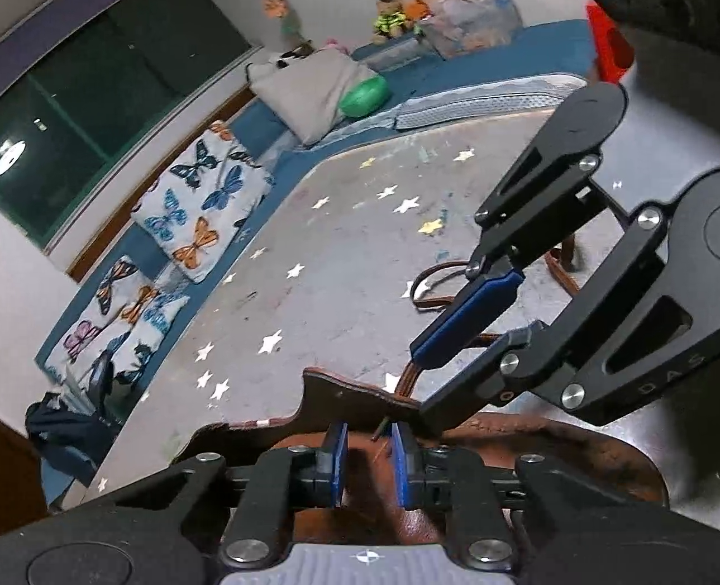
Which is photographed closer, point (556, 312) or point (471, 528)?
point (471, 528)

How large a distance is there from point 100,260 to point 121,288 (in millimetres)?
311

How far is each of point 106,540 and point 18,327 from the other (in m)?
2.046

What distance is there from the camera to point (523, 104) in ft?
3.570

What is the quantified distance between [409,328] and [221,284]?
361 mm

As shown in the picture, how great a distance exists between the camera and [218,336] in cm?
46.8

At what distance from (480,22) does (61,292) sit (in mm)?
2219

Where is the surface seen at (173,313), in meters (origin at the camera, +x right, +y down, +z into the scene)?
(-0.735, 0.072, 1.526)

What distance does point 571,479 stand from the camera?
3.10 inches

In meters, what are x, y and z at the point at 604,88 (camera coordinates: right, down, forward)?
(0.097, -0.085, 0.132)

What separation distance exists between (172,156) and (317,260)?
6.880ft

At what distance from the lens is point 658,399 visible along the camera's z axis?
15.9 centimetres

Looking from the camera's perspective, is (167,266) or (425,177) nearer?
(425,177)

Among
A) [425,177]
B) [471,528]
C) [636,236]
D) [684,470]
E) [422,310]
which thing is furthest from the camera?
[425,177]

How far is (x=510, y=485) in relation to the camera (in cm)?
8.5

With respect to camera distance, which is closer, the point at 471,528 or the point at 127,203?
the point at 471,528

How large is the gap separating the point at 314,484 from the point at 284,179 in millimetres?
1873

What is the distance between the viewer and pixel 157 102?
2.336 meters

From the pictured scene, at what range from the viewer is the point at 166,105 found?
238.2 cm

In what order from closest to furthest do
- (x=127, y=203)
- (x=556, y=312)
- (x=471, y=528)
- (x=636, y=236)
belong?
1. (x=471, y=528)
2. (x=636, y=236)
3. (x=556, y=312)
4. (x=127, y=203)

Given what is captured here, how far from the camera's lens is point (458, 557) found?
0.173 ft

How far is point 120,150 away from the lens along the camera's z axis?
223.0 cm

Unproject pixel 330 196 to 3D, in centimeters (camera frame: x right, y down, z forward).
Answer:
(-3.9, -12.9, 54.8)
